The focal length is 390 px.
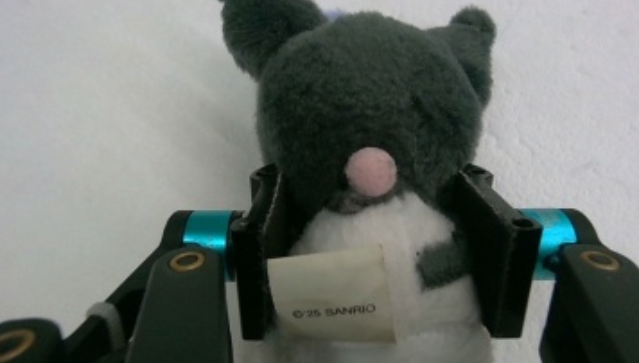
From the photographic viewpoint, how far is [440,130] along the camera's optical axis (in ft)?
0.267

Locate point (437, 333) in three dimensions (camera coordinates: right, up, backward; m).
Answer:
(0.022, -0.028, -0.072)

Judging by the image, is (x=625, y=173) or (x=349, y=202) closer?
(x=349, y=202)

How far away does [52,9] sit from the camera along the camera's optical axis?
0.167m

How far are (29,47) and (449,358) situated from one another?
0.615 ft

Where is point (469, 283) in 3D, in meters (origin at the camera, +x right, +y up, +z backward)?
(0.031, -0.021, -0.079)

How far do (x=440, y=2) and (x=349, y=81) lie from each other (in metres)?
0.114

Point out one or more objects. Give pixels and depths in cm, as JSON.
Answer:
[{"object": "dark grey plush toy", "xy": [368, 97], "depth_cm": 7.7}]

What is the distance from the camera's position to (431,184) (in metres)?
0.084

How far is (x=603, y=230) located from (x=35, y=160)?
7.68 inches

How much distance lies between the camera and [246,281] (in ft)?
0.251

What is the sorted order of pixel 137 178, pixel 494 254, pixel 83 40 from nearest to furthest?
pixel 494 254 → pixel 137 178 → pixel 83 40

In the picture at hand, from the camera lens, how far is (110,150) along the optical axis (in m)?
0.137

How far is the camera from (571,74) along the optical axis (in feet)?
0.489

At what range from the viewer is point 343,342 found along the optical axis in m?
0.071

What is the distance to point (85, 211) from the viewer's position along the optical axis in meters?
0.128

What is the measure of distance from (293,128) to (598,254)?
6.2 centimetres

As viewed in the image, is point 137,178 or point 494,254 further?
point 137,178
